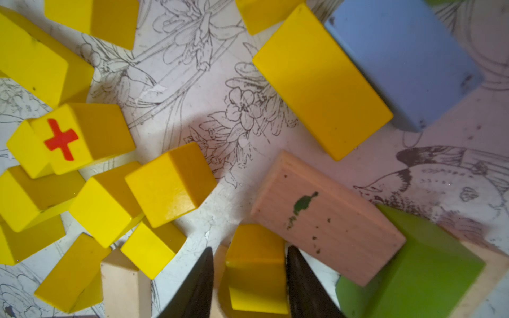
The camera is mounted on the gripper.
1. To reach the green block @ (419, 286), which vertical direction in the picture must the yellow block @ (301, 61) travel?
down
2. In terms of the image's left and right, which way does the red cross go to reach the yellow block @ (301, 61)?
right
3. To bring the yellow block @ (301, 61) to the green block @ (419, 286), is the motion to the right or to the left in the image?
right
4. can you tell me if the red cross is down or up from the yellow block @ (301, 61) in the picture?
down
